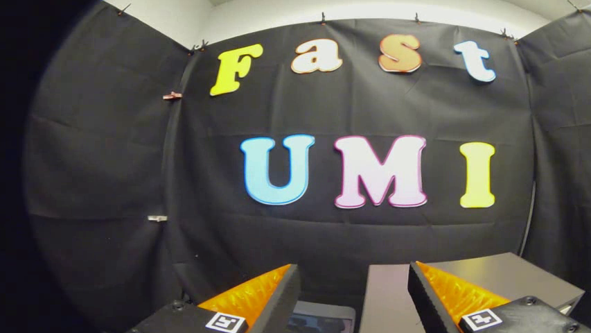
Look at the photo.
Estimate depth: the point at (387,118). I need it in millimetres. Somewhere near 814 mm.
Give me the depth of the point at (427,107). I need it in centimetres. Maybe 76.3 cm.
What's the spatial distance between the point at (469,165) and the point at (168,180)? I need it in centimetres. ~142.8 cm
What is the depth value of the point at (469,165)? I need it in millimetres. The camera is 679 mm from the point at (469,165).
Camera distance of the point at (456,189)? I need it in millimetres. Roughly 691 mm.
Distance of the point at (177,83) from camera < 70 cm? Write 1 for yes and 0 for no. 0
